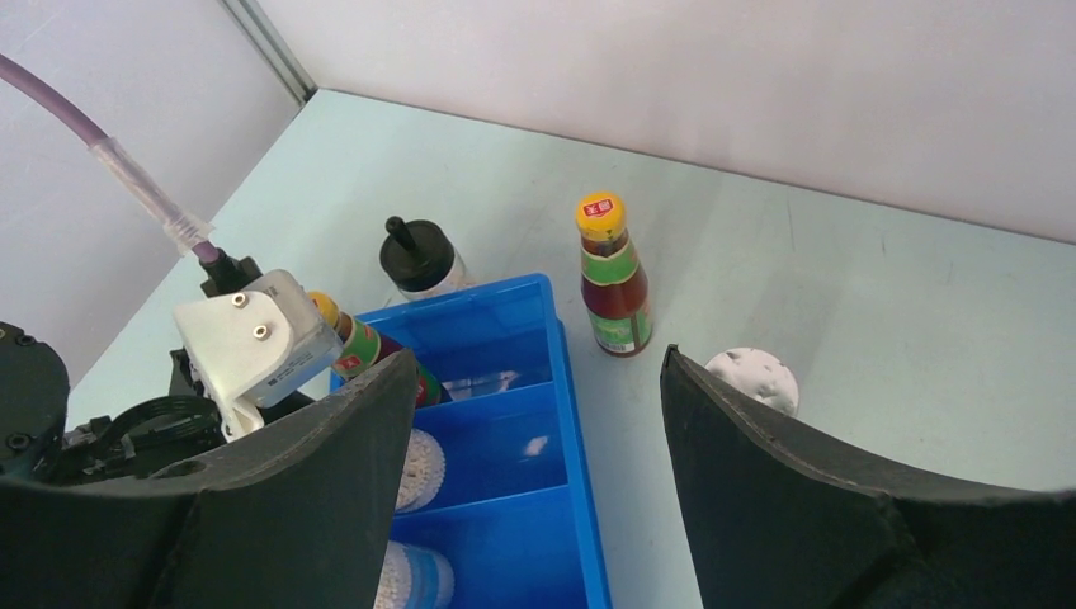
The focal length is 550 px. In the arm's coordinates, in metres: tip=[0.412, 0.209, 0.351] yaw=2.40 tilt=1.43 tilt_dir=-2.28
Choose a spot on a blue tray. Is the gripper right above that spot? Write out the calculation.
Blue tray: at (509, 520)
Going straight down, the gripper lands at: (636, 538)
Error right in the image ~ -0.102 m
Error up in the image ~ 0.016 m
Image right, in the arm's axes = (cos(yaw), sin(yaw)) = (cos(2.40), sin(2.40)) = (-0.737, 0.675)
Image up, in the arm's axes = (-sin(yaw), cos(yaw)) = (-0.675, -0.737)
Move = error right * image right + error up * image up = -0.102 * (-0.737, 0.675) + 0.016 * (-0.675, -0.737) = (0.064, -0.081) m
Target = tip + move = (0.412, 0.209) + (0.064, -0.081) = (0.476, 0.128) m
Distance to move = sqrt(0.064**2 + (-0.081)**2) = 0.103 m
Lined up (within 0.02 m)? 0.103 >= 0.02, so no
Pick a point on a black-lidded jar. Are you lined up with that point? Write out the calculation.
Black-lidded jar: at (424, 265)
Going straight down, the gripper lands at: (636, 538)
Error right in the image ~ -0.153 m
Error up in the image ~ 0.207 m
Image right, in the arm's axes = (cos(yaw), sin(yaw)) = (cos(2.40), sin(2.40)) = (-0.737, 0.675)
Image up, in the arm's axes = (-sin(yaw), cos(yaw)) = (-0.675, -0.737)
Move = error right * image right + error up * image up = -0.153 * (-0.737, 0.675) + 0.207 * (-0.675, -0.737) = (-0.027, -0.256) m
Target = tip + move = (0.412, 0.209) + (-0.027, -0.256) = (0.385, -0.047) m
Distance to move = sqrt((-0.027)**2 + (-0.256)**2) = 0.257 m
Lined up (within 0.02 m)? 0.257 >= 0.02, so no
